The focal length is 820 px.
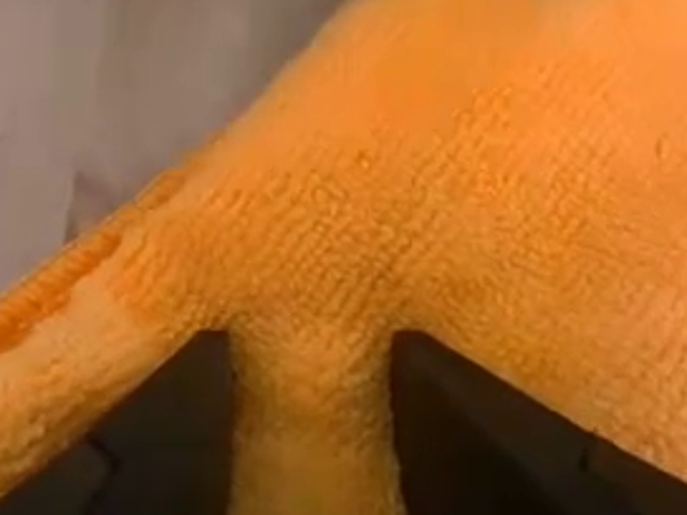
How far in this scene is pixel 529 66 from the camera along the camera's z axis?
126 mm

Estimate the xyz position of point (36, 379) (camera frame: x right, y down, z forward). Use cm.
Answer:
(-3.9, 1.6, 10.0)

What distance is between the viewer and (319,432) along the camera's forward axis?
105mm

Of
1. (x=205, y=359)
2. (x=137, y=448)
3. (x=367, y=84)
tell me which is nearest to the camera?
(x=137, y=448)

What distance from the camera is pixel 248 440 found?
10.4 cm

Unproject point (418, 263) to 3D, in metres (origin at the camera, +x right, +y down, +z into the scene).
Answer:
(0.010, 0.001, 0.114)

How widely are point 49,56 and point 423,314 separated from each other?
0.234ft

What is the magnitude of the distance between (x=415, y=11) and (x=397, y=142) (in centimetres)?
2.3

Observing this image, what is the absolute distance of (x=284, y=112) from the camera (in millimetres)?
119

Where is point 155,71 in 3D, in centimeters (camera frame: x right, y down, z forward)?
(-3.0, -3.0, 12.7)

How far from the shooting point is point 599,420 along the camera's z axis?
0.355 ft

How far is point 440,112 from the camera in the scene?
121 mm

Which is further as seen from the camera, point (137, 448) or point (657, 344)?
point (657, 344)

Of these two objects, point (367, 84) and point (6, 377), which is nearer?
point (6, 377)

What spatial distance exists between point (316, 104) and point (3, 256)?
50mm

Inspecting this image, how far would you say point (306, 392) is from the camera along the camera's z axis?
0.106m

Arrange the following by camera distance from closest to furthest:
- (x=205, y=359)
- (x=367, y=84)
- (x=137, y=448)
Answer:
1. (x=137, y=448)
2. (x=205, y=359)
3. (x=367, y=84)

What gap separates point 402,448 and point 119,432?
0.041 meters

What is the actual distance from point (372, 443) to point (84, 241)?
4.7 centimetres

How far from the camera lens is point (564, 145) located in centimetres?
12.3

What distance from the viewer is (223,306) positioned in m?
0.109

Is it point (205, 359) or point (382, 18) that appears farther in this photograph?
point (382, 18)
